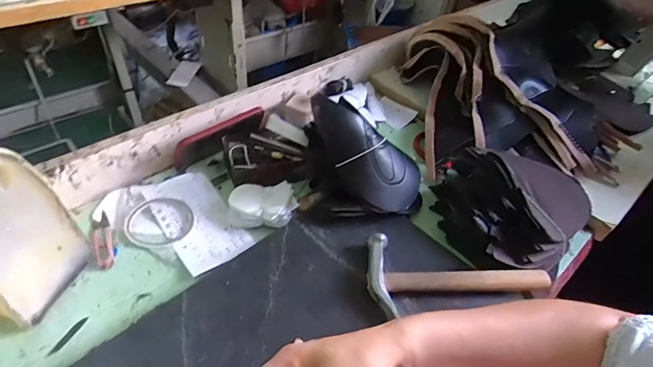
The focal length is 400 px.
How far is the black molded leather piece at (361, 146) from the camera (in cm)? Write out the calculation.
Edges: (313, 102), (419, 192)
Physical size ≈ 19.9 cm
Size in pixels = √((419 − 313)² + (192 − 102)²) = 139 px
Depth = focal length × physical size / size in pixels = 400 × 19.9 / 139 = 57.3 cm
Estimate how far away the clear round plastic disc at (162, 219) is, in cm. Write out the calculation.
Edges: (123, 223), (193, 223)
Physical size ≈ 10.0 cm
Size in pixels = 193 − 123 = 70 px
Depth = focal length × physical size / size in pixels = 400 × 10.0 / 70 = 57.1 cm
